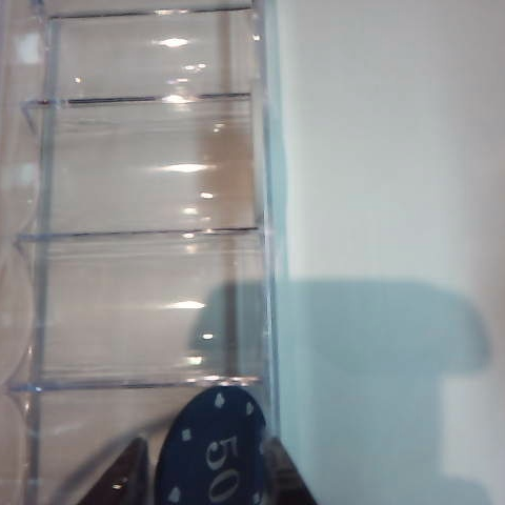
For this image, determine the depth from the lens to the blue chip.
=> About 10.6 cm
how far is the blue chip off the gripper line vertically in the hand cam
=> 1.2 cm down
